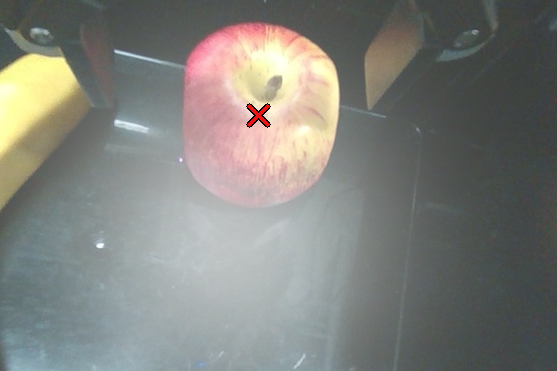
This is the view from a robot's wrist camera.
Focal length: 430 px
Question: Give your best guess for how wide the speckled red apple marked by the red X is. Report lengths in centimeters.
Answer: 6.1

